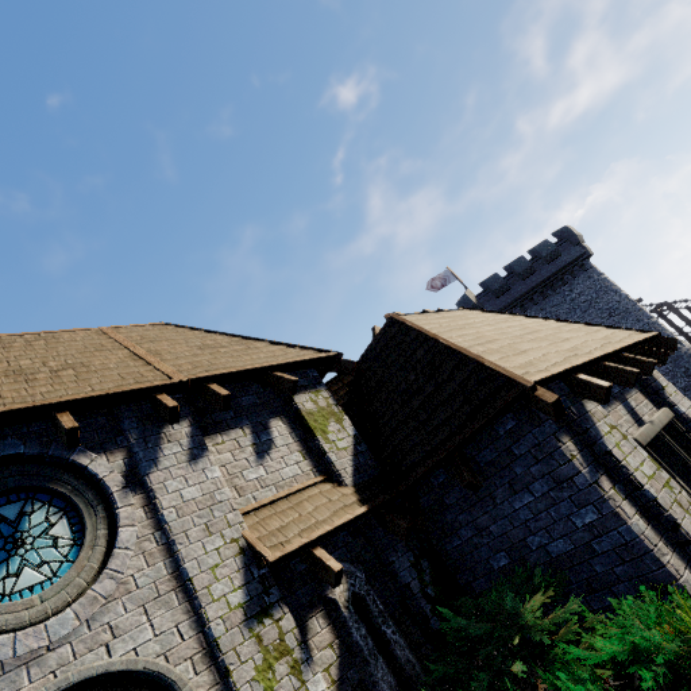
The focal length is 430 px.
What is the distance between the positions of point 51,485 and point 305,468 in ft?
12.1

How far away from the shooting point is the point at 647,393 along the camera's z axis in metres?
8.87

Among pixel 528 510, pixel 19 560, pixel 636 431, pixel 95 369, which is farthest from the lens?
pixel 636 431

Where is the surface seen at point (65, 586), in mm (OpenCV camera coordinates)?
(-3160, 2728, 4511)

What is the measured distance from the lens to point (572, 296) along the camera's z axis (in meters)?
36.2

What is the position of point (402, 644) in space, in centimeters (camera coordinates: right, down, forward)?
(79, 419, 577)

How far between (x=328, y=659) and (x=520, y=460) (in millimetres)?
3717

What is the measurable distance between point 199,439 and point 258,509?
4.57ft

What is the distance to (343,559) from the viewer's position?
635 cm

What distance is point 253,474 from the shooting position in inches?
262

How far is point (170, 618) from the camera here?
4.67 m

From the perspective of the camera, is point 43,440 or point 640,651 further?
point 43,440

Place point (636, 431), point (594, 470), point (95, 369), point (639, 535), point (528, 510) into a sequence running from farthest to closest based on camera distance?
point (636, 431) > point (95, 369) > point (528, 510) > point (594, 470) > point (639, 535)

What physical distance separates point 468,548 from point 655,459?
3129 mm

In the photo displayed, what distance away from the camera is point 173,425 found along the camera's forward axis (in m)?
6.33

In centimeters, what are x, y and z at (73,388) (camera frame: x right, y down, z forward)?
(-388, 63, 590)

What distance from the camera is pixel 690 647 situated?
3.80m

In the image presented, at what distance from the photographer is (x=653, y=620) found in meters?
4.40

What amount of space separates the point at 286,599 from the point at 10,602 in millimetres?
3151

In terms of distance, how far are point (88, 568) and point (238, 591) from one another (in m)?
1.77

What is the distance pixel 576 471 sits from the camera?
5.69 meters

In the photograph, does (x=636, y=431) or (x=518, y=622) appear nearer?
(x=518, y=622)

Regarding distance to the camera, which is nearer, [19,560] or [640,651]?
[640,651]
